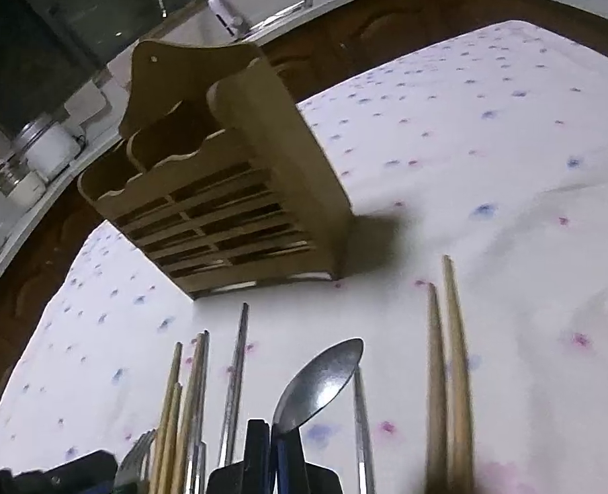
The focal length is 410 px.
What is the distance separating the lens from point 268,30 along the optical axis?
1.142m

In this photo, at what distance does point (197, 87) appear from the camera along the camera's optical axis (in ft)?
0.838

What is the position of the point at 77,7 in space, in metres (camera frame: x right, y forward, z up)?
(-1.072, 1.611, 1.284)

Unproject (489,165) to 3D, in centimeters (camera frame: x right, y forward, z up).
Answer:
(12.7, 26.2, 6.0)

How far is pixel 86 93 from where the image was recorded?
1.722 metres

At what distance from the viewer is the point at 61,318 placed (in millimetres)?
469

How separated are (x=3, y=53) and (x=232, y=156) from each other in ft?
7.997

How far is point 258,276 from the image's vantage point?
284mm

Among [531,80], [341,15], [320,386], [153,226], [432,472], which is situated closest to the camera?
[320,386]

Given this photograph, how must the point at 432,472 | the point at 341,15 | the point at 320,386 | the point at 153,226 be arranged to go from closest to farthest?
the point at 320,386 < the point at 432,472 < the point at 153,226 < the point at 341,15

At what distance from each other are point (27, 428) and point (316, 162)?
0.378 meters

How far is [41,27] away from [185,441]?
233.1cm

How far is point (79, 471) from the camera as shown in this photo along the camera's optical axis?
0.577ft

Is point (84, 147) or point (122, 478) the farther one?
point (84, 147)

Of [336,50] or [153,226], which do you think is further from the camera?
[336,50]

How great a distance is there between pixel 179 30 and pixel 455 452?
6.149 ft

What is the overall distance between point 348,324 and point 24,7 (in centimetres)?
240.6

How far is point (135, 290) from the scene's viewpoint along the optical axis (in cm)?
40.4

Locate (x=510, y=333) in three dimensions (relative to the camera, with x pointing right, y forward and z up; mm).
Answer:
(95, 170, -35)

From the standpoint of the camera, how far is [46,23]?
163.8cm

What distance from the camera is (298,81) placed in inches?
48.17

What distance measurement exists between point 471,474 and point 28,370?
50.6 cm

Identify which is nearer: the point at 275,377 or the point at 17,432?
the point at 275,377
